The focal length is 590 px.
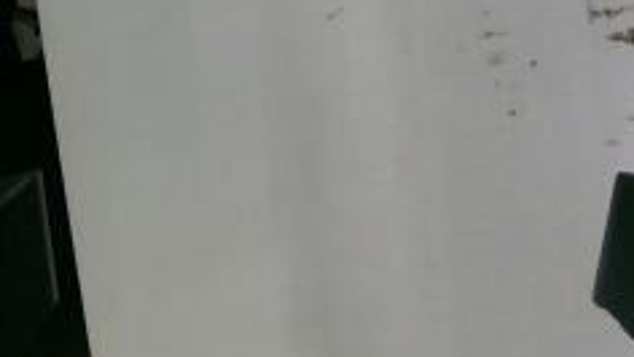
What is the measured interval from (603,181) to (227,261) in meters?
0.16

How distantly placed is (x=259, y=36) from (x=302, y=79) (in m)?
0.03

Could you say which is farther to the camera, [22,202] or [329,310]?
[329,310]

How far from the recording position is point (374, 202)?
0.800 ft

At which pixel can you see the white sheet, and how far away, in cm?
(345, 173), 24.3 cm

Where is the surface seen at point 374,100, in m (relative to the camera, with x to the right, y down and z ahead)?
(0.023, -0.032, 0.242)

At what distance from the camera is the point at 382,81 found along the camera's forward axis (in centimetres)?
24.2

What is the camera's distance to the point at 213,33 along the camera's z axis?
0.783ft

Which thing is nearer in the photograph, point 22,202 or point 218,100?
point 22,202

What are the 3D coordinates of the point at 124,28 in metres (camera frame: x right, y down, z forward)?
(-0.081, -0.063, 0.237)

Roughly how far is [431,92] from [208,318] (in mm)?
131

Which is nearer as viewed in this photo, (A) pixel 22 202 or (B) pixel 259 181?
(A) pixel 22 202

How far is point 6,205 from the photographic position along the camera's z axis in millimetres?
78

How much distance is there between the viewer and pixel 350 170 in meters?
0.24

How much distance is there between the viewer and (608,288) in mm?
99

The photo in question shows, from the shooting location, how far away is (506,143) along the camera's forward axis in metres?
0.24

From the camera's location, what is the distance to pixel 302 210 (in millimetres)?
243

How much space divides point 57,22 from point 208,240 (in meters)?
0.11
